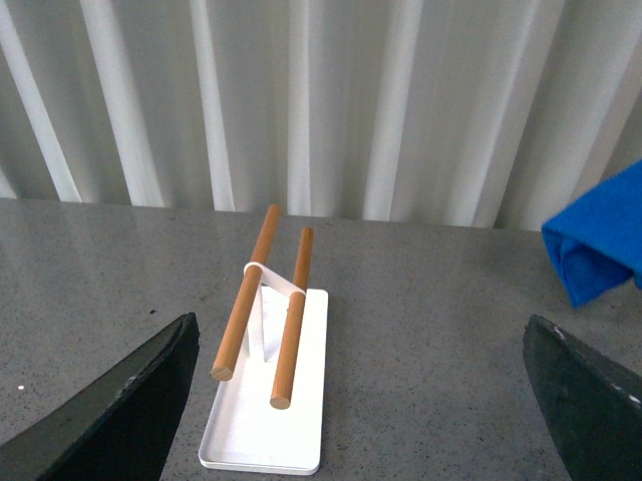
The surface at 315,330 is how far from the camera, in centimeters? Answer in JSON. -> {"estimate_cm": 48.6}
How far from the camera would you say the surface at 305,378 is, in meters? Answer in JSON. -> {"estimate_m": 0.426}
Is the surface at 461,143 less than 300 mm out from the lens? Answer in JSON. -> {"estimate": false}
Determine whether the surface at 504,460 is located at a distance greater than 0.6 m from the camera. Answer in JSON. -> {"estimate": false}
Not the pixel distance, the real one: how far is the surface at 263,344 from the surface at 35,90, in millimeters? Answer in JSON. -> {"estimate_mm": 564}
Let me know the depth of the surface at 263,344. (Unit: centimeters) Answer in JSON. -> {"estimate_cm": 43.7}
